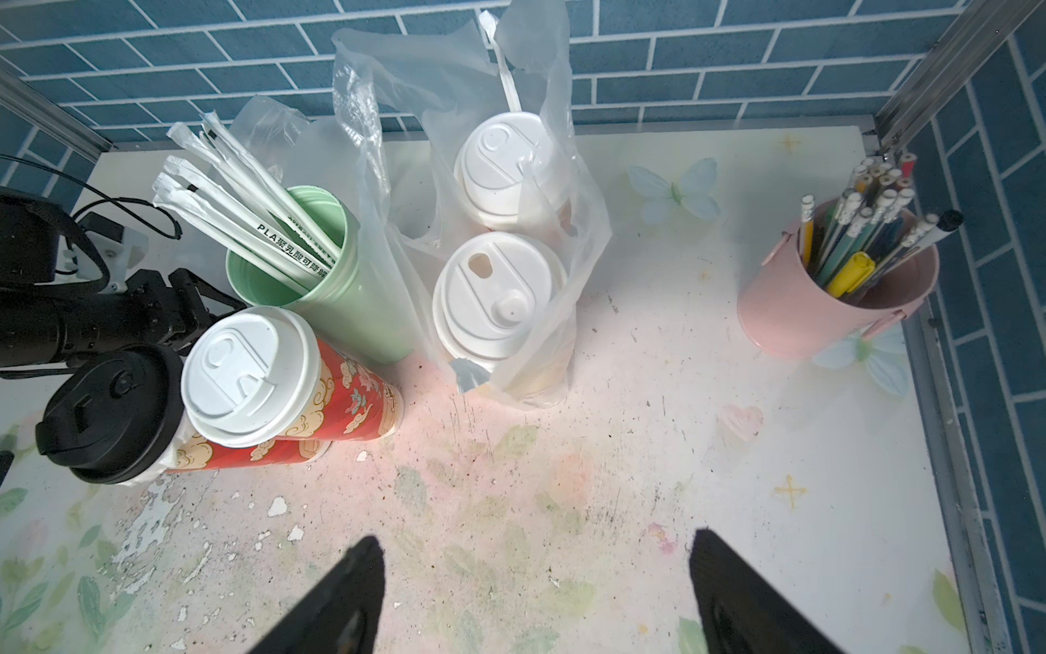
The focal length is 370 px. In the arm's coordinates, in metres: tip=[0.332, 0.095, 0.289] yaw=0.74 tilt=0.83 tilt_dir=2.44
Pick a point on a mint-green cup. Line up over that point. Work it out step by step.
Mint-green cup: at (350, 314)
Spot straight below the gripper: (569, 505)
Error right in the picture ≈ -0.182 m
Error up in the picture ≈ 0.145 m
Picture right, in the arm's axes = (cos(yaw), sin(yaw)) = (cos(0.74), sin(0.74)) = (0.738, 0.674)
Picture up, in the arm's axes = (-sin(yaw), cos(yaw)) = (-0.674, 0.738)
Move = error right × picture right + error up × picture up = -0.182 × (0.738, 0.674) + 0.145 × (-0.674, 0.738) = (-0.232, -0.016) m
New position = tip + move = (0.332, 0.095) + (-0.232, -0.016) = (0.100, 0.079) m
Distance to move = √((-0.232)² + (-0.016)²) = 0.233 m
Lined up already (within 0.02 m)? 0.233 ≥ 0.02, so no
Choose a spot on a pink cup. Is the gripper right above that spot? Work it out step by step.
Pink cup: at (793, 319)
Spot straight below the gripper: (569, 505)
Error right in the picture ≈ 0.197 m
Error up in the picture ≈ 0.143 m
Picture right, in the arm's axes = (cos(yaw), sin(yaw)) = (cos(0.74), sin(0.74)) = (0.738, 0.674)
Picture up, in the arm's axes = (-sin(yaw), cos(yaw)) = (-0.674, 0.738)
Move = error right × picture right + error up × picture up = 0.197 × (0.738, 0.674) + 0.143 × (-0.674, 0.738) = (0.049, 0.238) m
New position = tip + move = (0.332, 0.095) + (0.049, 0.238) = (0.381, 0.333) m
Distance to move = √(0.049² + 0.238²) = 0.243 m
Lined up (within 0.02 m)? 0.243 ≥ 0.02, so no
